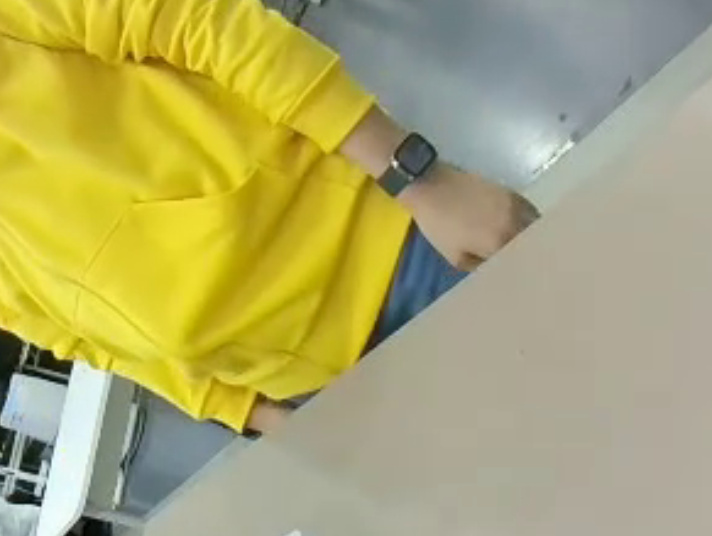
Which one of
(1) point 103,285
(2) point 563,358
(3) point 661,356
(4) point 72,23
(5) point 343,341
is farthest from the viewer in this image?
(5) point 343,341

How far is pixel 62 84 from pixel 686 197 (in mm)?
520

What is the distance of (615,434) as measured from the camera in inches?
18.88

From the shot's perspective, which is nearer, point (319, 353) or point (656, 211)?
point (656, 211)

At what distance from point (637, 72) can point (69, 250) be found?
5.345ft

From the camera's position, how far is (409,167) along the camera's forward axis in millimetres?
735

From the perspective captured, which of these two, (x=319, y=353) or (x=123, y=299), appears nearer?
(x=123, y=299)

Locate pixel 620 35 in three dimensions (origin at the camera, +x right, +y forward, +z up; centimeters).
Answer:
(67.0, 212.6, 59.3)

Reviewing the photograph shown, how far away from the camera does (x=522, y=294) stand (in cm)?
61.1

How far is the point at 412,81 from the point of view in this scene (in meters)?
3.20

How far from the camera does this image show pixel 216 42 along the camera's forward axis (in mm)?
714

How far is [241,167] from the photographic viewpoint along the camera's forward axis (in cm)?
77.7

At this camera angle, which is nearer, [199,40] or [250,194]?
[199,40]

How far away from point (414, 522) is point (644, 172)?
0.979 feet

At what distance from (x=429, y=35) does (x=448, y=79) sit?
346 millimetres

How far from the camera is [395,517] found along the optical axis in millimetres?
659

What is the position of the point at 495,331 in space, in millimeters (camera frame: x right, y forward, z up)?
(100, 626, -44)

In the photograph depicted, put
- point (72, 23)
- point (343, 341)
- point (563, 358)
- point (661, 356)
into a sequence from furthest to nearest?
point (343, 341) → point (72, 23) → point (563, 358) → point (661, 356)

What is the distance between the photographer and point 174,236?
0.79 m

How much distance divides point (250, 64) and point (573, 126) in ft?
5.41

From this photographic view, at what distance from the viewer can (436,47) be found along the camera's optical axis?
3.12 m

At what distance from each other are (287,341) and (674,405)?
0.48 meters

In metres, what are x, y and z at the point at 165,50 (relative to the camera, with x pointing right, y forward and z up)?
(-0.157, 0.723, 0.187)
